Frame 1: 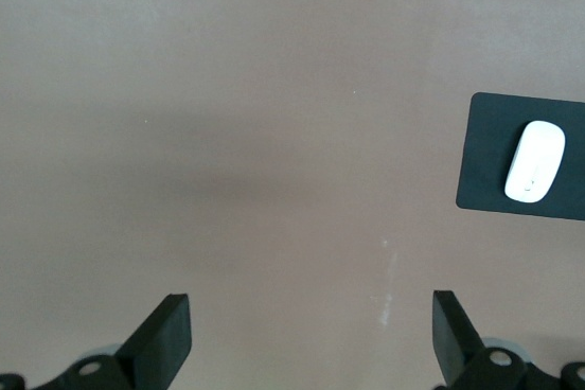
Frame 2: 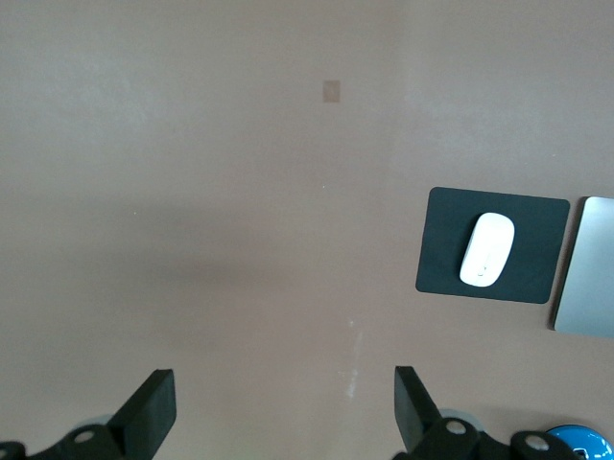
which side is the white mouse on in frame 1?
right
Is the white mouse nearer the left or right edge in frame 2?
right
